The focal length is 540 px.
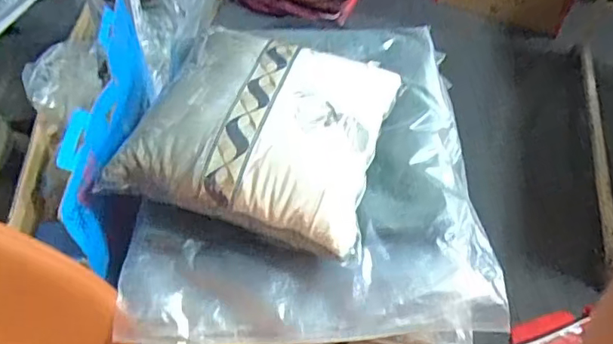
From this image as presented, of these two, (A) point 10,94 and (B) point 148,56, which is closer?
(A) point 10,94

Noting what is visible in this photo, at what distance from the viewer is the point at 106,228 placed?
0.904m

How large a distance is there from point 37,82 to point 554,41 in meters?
1.794

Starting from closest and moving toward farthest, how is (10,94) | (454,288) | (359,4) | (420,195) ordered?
(454,288) < (420,195) < (10,94) < (359,4)

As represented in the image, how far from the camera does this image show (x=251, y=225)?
2.565ft

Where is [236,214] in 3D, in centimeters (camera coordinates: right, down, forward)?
(-10.1, 6.1, 77.7)

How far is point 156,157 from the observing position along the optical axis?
30.36 inches

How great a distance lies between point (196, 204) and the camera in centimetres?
79.8

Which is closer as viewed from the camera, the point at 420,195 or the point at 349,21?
the point at 420,195

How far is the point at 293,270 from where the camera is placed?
795 mm

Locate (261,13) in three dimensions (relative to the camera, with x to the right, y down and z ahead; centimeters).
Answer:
(-16.9, -59.8, 202.7)

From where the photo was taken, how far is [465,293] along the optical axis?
755mm

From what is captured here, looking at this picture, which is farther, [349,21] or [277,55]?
[349,21]

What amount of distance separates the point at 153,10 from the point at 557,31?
1448mm

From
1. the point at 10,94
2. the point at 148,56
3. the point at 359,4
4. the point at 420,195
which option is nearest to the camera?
the point at 420,195

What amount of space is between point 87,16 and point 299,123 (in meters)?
0.631

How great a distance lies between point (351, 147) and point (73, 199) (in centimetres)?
41.8

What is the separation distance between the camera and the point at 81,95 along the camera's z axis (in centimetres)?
94.4

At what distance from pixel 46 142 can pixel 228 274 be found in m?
0.388

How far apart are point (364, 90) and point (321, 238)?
0.288 metres

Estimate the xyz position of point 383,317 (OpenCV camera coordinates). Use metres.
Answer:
(0.106, 0.202, 0.745)

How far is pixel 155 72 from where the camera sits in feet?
4.723

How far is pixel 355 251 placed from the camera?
0.751 metres
